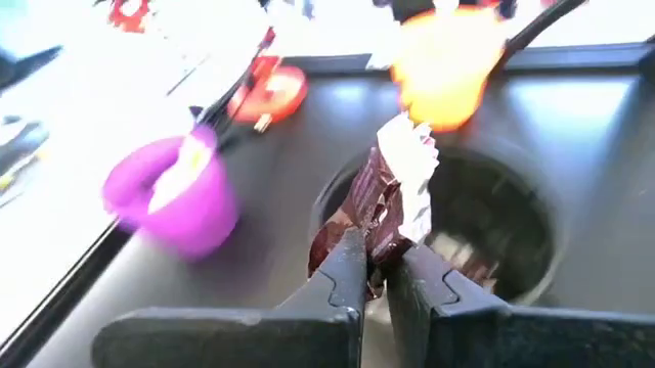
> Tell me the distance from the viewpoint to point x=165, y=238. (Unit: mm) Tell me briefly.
That's 400 millimeters.
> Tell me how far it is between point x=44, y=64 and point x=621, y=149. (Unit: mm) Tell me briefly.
The distance is about 4531 millimeters.
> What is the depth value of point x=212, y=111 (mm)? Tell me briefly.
Around 665 millimeters.
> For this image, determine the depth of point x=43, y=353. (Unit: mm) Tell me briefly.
Estimated at 402 millimeters.
